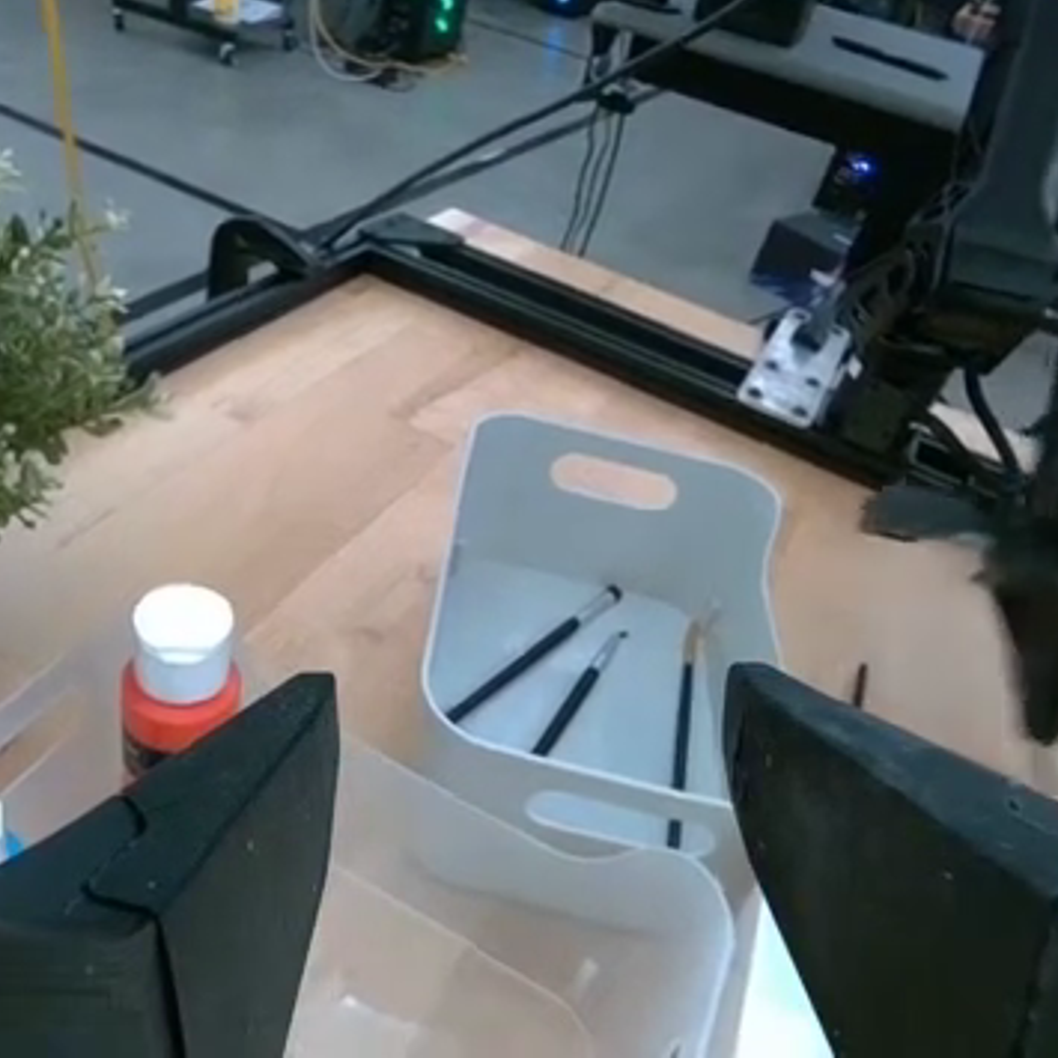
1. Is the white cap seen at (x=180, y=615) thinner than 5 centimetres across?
yes
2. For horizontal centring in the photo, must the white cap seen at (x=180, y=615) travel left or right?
right
